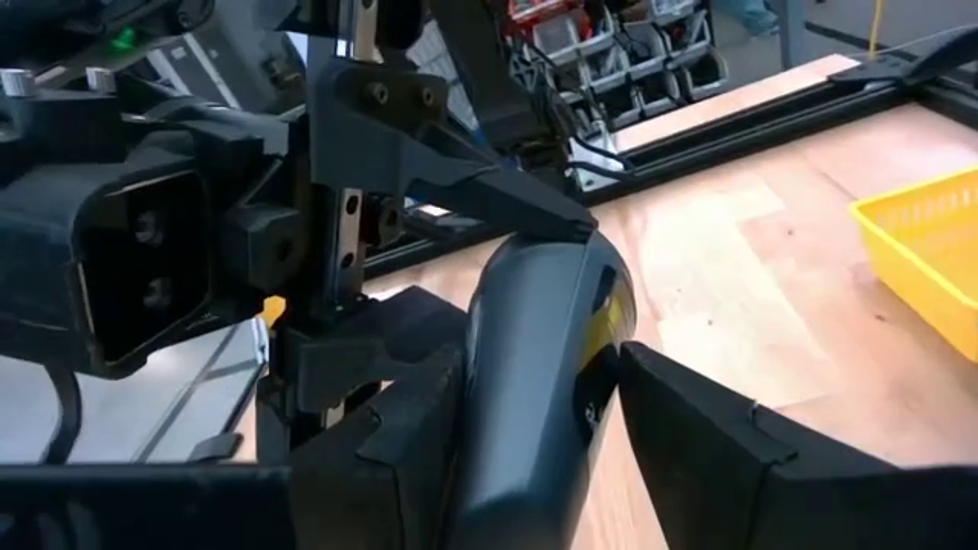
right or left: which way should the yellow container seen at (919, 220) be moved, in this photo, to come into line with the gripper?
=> left
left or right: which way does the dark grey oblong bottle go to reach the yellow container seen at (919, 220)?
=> right
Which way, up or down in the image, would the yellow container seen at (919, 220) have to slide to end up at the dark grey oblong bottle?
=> down
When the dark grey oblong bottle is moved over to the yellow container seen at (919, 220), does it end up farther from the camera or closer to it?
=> farther
